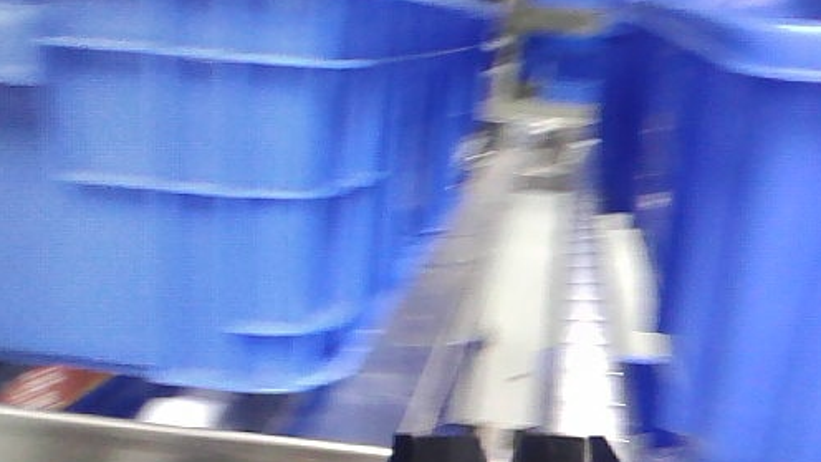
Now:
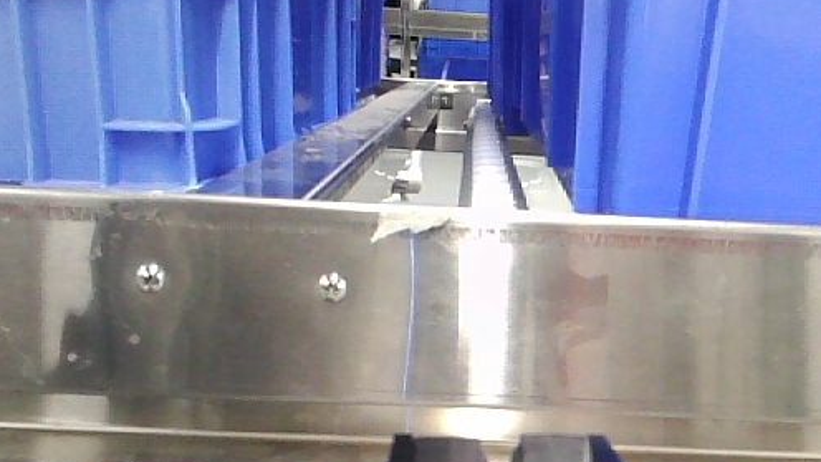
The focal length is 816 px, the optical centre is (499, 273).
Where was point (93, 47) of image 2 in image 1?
[230, 261]
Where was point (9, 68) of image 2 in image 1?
[154, 272]
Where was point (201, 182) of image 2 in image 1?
[317, 372]
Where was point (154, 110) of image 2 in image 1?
[281, 310]
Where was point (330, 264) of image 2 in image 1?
out of view
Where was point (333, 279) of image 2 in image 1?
out of view
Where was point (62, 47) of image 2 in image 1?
[202, 257]
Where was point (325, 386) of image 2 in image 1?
out of view
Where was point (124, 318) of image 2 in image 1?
out of view
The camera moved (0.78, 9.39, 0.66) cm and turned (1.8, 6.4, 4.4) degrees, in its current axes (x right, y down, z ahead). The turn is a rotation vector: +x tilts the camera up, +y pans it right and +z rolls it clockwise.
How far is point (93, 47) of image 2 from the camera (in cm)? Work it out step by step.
Match in image 1: (230, 261)
Lens distortion: small
Without the rotation = (230, 261) rotated by (-1.8, -6.4, -4.4) degrees = (125, 312)
Disparity in y = 312 - 47 = 265 px
Pixels from centre = 312 - 273 = 39 px
Depth = (focal length * move down - pixels from centre * move ahead) / disparity = (816 * 9.39 - 39 * 0.66) / 265 = (7662.24 - 25.74) / 265 = 7636.5 / 265 = 28.8 cm
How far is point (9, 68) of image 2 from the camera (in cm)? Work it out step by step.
Match in image 1: (154, 272)
Lens distortion: small
Without the rotation = (154, 272) rotated by (-1.8, -6.4, -4.4) degrees = (42, 330)
Disparity in y = 330 - 68 = 262 px
Pixels from centre = 330 - 273 = 57 px
Depth = (focal length * move down - pixels from centre * move ahead) / disparity = (816 * 9.39 - 57 * 0.66) / 262 = (7662.24 - 37.62) / 262 = 7624.62 / 262 = 29.1 cm
